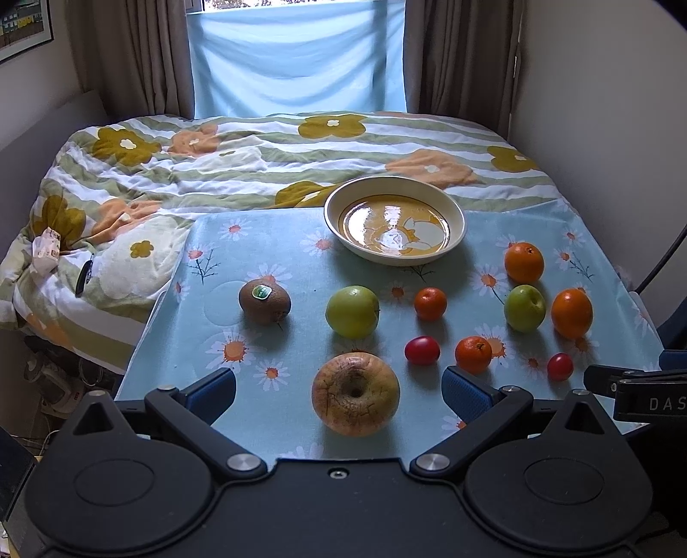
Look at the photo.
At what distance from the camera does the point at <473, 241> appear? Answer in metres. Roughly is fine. 0.43 m.
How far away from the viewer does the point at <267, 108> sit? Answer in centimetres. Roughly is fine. 145 cm.
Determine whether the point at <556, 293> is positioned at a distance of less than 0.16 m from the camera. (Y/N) N.
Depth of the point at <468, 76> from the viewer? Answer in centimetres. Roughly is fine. 117 cm.
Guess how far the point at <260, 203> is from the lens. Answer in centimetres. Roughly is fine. 83 cm.
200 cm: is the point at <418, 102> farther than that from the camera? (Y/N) N.
